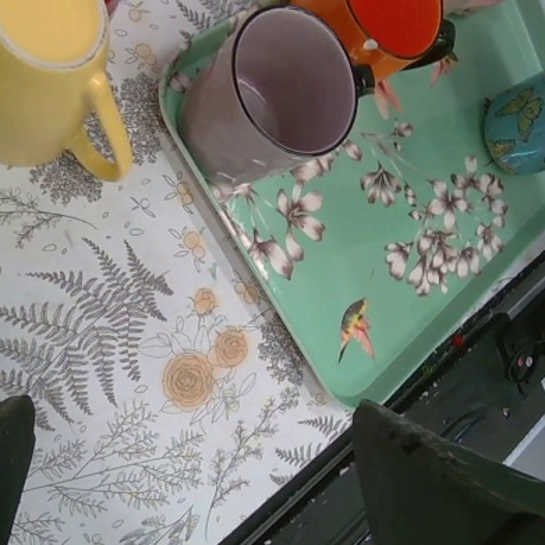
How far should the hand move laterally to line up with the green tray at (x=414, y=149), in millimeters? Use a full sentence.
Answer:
The sideways correction needed to align the end effector with the green tray at (x=414, y=149) is 193 mm right.
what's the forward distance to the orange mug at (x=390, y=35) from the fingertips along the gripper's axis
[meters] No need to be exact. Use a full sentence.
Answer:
The forward offset of the orange mug at (x=390, y=35) from the gripper's fingertips along the gripper's axis is 0.30 m.
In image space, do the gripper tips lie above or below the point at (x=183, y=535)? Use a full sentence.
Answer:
The gripper tips appear above the point at (x=183, y=535) in the frame.
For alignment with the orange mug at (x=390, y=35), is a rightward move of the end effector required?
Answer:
Yep.
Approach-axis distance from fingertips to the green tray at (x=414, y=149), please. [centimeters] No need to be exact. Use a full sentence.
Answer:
Along where the gripper points, the separation between its tips and the green tray at (x=414, y=149) is 36 cm.
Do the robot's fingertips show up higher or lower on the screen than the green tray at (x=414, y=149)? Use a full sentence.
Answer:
The robot's fingertips are lower in the photo.
